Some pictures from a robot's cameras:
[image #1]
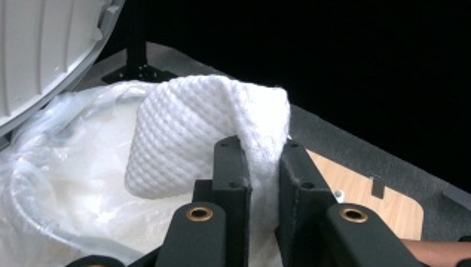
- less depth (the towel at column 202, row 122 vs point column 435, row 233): The towel at column 202, row 122
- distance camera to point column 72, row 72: 27.4 cm
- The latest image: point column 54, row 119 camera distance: 24.4 cm
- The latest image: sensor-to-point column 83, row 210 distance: 30.4 cm
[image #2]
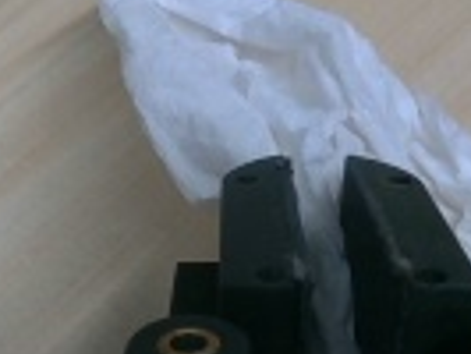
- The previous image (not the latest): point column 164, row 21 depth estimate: 192.3 cm
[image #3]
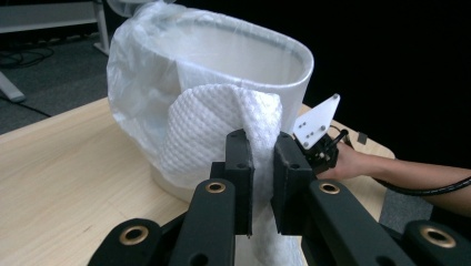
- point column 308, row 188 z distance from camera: 7.4 cm
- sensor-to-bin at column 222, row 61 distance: 39.0 cm
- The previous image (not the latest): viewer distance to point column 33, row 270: 12.9 cm
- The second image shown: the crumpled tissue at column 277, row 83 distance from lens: 13.5 cm
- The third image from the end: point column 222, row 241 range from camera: 6.2 cm
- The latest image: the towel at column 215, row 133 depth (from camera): 13.2 cm
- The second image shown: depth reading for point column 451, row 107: 15.5 cm
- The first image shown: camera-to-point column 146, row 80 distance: 189.9 cm
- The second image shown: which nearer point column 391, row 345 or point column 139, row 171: Point column 391, row 345
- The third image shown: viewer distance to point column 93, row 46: 210.1 cm
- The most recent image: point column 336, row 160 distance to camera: 38.0 cm
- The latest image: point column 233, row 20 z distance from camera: 36.5 cm
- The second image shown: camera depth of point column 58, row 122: 14.4 cm
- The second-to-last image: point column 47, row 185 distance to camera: 13.7 cm
